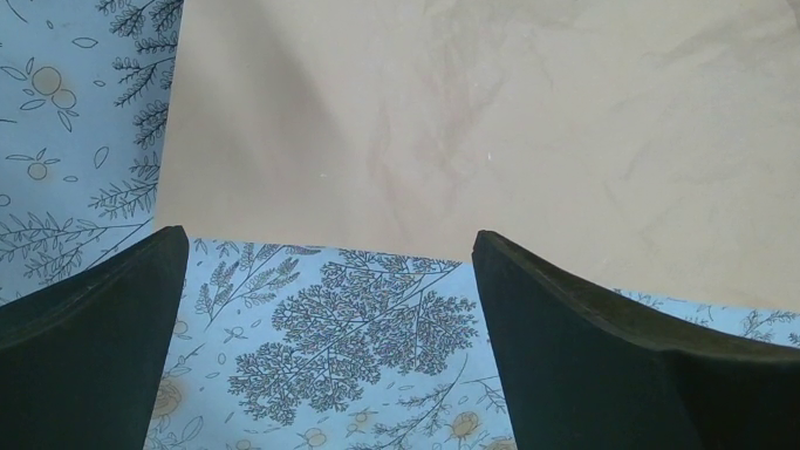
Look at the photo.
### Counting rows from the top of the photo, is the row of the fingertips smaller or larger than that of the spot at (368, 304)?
smaller

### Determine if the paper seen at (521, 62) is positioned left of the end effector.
no

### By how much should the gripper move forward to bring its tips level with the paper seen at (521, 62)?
0.112 metres

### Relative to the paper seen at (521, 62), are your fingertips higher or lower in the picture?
lower

